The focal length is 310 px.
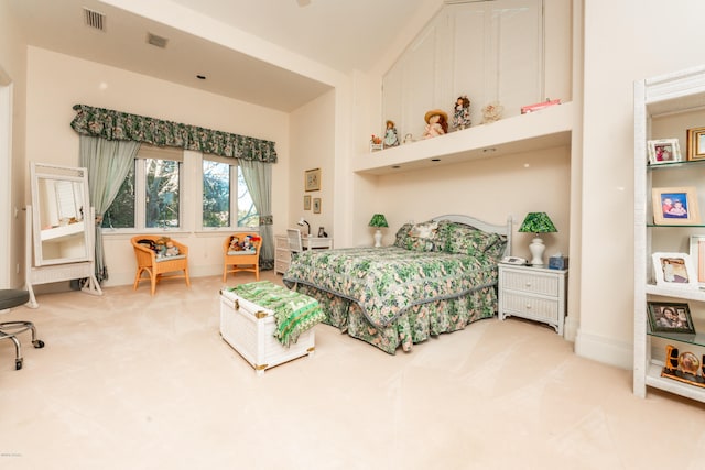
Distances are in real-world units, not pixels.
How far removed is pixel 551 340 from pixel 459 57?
3417 mm

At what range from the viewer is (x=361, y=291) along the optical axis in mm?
2498

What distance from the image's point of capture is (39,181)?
3.67 m

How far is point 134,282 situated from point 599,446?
5.18m

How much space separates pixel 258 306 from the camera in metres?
2.20

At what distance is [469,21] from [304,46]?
7.21 feet

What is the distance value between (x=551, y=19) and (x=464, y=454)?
3905mm

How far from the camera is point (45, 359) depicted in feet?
7.24

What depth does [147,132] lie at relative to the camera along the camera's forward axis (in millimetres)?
4547

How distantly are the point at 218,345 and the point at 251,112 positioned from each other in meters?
4.58

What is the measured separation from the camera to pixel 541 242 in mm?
3125

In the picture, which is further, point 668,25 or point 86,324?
point 86,324

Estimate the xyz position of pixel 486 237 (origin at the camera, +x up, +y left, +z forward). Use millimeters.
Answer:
(-25, -1520, 3502)

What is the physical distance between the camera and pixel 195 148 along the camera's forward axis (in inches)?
197

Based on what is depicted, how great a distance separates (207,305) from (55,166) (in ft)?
8.17

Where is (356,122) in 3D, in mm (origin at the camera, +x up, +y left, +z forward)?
(1822, -63, 5000)

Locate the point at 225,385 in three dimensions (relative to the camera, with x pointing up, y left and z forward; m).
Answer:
(-0.94, 0.79, 1.91)

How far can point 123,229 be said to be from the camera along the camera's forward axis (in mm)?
4609

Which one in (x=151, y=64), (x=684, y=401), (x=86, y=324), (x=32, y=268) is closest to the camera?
(x=684, y=401)

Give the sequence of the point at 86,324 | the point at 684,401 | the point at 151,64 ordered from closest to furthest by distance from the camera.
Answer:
the point at 684,401 < the point at 86,324 < the point at 151,64

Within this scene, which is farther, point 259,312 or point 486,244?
point 486,244

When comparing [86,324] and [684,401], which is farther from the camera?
[86,324]

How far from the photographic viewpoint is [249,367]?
7.08 ft
